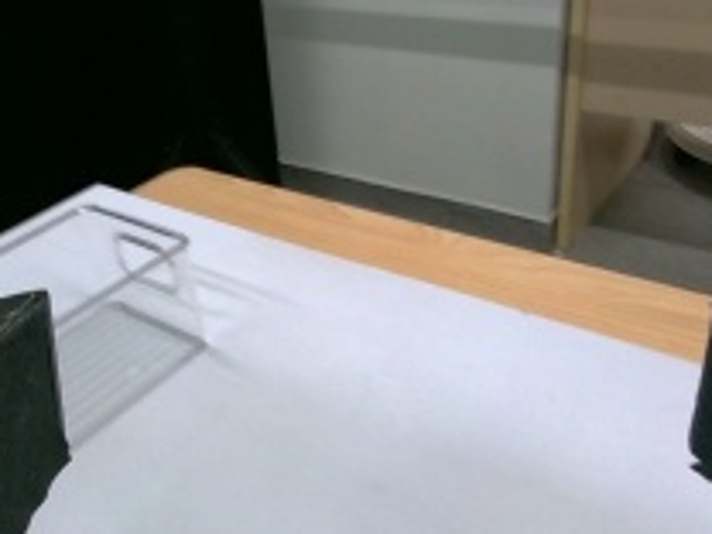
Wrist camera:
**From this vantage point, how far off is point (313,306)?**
47.3 cm

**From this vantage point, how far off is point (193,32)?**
153.6 cm

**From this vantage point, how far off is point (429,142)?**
168.9 cm

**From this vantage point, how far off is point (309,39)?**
173.3 cm

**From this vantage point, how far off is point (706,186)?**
188.7 cm

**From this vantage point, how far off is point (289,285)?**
49.6 cm

